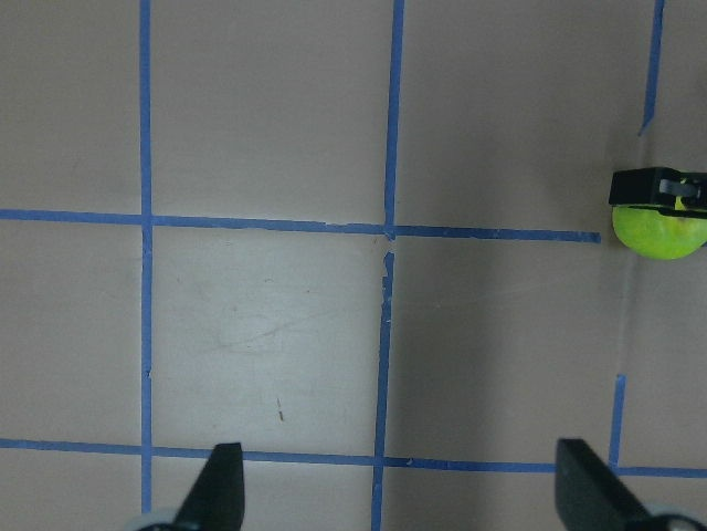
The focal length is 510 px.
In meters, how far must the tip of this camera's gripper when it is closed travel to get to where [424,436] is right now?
0.385

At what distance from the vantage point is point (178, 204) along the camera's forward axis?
1.648 feet

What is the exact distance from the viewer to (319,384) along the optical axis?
1.703 feet

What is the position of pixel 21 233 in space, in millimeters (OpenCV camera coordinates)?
(-333, -33, 508)

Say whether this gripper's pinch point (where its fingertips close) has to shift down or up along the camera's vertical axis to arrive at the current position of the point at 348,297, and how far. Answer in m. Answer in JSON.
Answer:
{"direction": "up", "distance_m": 0.028}

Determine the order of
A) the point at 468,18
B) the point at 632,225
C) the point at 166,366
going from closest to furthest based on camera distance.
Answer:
the point at 632,225, the point at 468,18, the point at 166,366

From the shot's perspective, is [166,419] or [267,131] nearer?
[267,131]

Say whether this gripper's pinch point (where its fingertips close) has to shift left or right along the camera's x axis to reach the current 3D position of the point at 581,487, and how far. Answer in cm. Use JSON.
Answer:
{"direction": "right", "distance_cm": 4.4}

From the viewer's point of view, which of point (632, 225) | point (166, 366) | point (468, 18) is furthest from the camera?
point (166, 366)

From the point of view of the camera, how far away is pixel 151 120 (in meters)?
0.494

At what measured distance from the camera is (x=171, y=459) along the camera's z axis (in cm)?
53.0

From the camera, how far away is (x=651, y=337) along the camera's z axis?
0.509 m

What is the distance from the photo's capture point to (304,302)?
0.511 m

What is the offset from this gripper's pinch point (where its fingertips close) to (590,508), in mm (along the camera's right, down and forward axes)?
(44, 1, -37)

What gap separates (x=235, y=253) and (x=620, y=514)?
43.9 centimetres

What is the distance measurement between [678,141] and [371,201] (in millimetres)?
298

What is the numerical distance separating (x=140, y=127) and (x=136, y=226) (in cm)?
9.5

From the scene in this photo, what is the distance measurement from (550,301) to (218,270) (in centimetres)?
33.0

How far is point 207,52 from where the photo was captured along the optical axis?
48.6cm

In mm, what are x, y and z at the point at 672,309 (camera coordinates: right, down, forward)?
(312, 41, 505)

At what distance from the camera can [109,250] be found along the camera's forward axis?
0.508 meters

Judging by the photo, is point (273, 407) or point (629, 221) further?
point (273, 407)

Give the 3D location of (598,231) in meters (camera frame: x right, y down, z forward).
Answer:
(0.235, -0.035, 0.498)

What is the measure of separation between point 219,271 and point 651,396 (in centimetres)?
45.1

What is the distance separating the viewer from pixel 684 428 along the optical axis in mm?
518

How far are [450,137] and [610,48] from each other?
0.557 ft

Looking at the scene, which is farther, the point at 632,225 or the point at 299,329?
the point at 299,329
